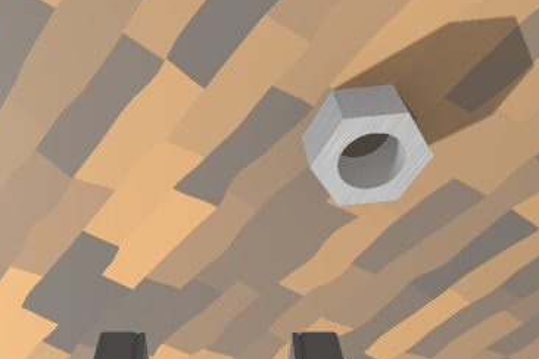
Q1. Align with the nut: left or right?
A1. Right

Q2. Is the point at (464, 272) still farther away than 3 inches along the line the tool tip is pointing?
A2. No

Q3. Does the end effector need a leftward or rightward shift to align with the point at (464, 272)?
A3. Right

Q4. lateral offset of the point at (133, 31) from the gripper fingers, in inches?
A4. 0.7 inches to the left

